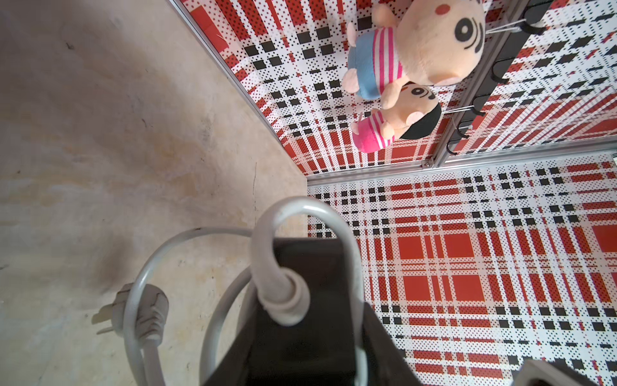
Compute the depth difference, point column 511, row 361 minus point column 336, row 285. (in centimeters) A rough figure will do. Write numbers in words. fifty centimetres
Given point column 335, row 259 and point column 179, row 136, return the one closer to the camera. point column 335, row 259
Pick the farther one: point column 178, row 109 or the strip near column 307, row 261. point column 178, row 109
Judging from the image, how far is the strip near column 307, row 261 from point column 118, row 32 (centimeters)? A rough figure will do. Write numbers in words. twenty-eight centimetres
